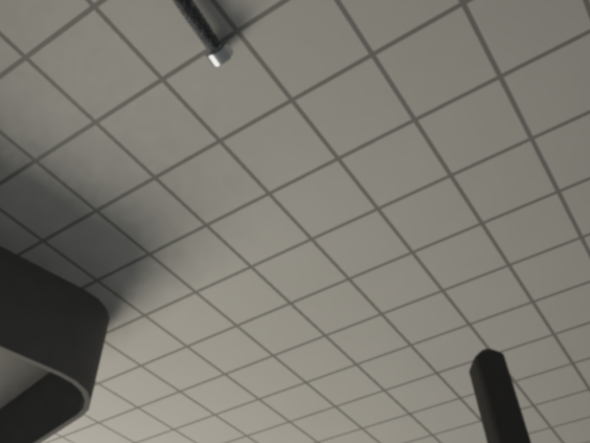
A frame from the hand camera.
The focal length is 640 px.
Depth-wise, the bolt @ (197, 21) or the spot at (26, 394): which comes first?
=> the bolt @ (197, 21)
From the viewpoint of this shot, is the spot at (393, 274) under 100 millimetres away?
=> no
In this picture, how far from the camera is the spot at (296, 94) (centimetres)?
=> 24.4 centimetres
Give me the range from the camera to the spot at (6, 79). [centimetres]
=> 23.6 centimetres
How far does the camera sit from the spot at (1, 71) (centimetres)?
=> 23.4 centimetres
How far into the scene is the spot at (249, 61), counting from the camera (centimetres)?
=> 23.3 centimetres
